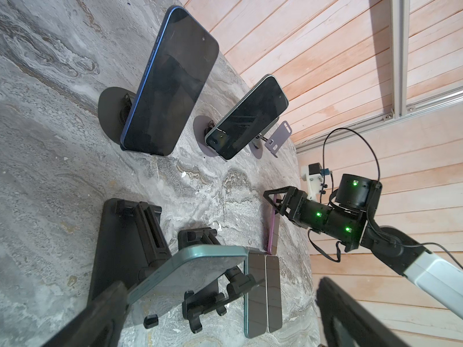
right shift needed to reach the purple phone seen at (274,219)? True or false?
True.
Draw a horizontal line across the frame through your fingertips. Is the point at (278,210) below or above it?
Above.
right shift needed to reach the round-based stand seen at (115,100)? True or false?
False.
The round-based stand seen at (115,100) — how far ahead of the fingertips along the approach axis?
8 in.
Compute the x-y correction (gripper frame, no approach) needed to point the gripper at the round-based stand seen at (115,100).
Left by 5 in; up by 2 in.
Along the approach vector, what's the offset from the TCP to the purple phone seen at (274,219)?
13 in.
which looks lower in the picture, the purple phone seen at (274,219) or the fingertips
The fingertips.
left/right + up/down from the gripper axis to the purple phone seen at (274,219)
Right by 5 in; down by 9 in.
